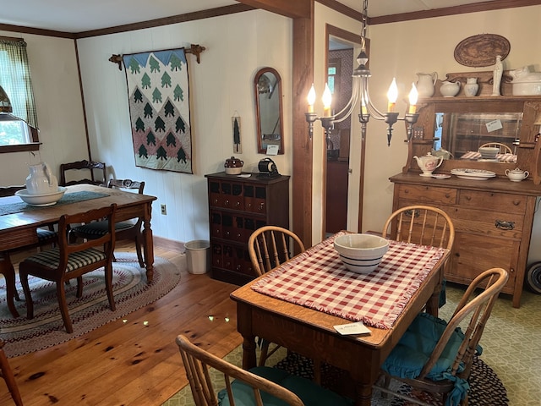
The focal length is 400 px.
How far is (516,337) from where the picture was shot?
8.44ft

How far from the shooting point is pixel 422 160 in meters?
3.44

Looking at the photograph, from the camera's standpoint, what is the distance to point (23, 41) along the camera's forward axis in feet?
13.4

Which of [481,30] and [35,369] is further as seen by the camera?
[481,30]

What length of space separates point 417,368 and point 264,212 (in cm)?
175

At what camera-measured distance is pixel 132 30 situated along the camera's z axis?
404 centimetres

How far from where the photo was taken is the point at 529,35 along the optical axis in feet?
10.0

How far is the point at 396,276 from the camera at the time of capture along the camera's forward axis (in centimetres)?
178

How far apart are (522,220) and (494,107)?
1012 mm

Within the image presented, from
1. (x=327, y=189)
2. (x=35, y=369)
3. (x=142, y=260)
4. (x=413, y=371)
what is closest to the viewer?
(x=413, y=371)

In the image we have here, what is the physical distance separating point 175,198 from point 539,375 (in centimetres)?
333

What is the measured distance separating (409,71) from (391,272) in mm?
2420

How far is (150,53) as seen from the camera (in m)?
3.92

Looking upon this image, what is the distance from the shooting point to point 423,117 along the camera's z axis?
357 centimetres

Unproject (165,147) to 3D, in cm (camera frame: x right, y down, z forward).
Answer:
(-108, -57, 407)

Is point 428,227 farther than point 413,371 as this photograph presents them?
Yes

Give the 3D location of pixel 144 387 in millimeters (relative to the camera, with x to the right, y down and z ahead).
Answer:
(-684, 1007, 2164)

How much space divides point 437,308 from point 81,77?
4.49m

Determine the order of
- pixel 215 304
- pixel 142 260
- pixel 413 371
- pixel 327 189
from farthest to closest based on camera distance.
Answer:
pixel 327 189 > pixel 142 260 > pixel 215 304 > pixel 413 371

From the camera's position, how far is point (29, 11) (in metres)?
3.48

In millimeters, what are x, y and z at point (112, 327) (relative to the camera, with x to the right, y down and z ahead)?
(-1098, 869, 2766)

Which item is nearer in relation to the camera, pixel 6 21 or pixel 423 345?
pixel 423 345

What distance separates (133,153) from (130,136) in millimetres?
188
